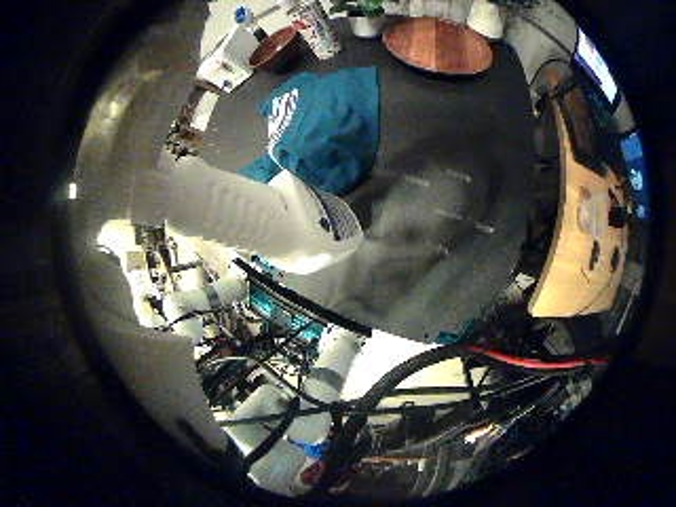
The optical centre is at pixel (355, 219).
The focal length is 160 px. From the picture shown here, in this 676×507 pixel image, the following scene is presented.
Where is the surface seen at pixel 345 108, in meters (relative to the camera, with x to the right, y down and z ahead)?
(-0.030, -0.208, 0.278)

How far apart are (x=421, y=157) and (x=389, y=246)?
0.574 ft

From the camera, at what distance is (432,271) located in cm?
26.8

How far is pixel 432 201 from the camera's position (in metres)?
0.268

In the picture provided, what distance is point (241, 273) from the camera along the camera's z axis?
484 mm

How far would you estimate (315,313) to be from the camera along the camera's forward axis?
16.80 inches

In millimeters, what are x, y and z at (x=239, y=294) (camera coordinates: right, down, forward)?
(-448, 301, 452)

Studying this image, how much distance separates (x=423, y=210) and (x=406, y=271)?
0.118 meters

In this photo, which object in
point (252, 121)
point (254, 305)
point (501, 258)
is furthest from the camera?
point (254, 305)

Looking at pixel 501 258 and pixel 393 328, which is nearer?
pixel 501 258

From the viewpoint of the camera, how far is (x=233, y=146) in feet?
1.327

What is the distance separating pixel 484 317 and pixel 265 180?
533mm

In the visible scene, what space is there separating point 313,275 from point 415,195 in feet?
0.894

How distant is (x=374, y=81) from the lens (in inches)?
11.14

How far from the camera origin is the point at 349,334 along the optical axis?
39.1 centimetres

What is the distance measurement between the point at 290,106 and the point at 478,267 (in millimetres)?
541

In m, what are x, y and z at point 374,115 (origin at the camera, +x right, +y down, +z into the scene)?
(0.029, -0.199, 0.288)

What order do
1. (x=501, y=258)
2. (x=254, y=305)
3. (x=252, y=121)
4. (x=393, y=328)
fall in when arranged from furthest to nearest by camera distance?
(x=254, y=305), (x=252, y=121), (x=393, y=328), (x=501, y=258)

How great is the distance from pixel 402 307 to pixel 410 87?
1.499ft

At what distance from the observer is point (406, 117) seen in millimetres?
276

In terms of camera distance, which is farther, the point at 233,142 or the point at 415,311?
the point at 233,142

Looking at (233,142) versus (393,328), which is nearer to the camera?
(393,328)

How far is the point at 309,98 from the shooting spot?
31.1 centimetres
